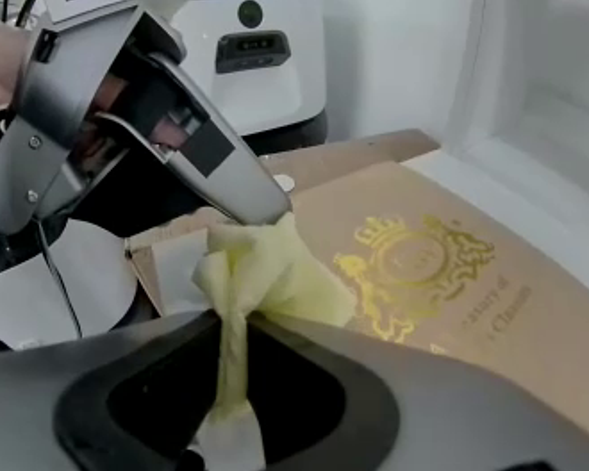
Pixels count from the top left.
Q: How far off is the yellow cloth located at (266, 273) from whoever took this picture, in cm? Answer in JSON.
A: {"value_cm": 11}
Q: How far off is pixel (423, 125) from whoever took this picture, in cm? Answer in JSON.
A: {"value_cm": 60}
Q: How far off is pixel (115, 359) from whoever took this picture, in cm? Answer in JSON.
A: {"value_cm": 6}
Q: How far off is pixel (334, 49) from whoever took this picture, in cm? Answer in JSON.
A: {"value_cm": 73}
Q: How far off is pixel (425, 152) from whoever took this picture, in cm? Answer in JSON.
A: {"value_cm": 50}
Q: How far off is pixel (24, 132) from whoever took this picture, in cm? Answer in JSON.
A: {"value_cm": 6}
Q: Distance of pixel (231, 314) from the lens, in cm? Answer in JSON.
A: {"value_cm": 10}
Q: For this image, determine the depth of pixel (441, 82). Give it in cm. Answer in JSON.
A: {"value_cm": 51}
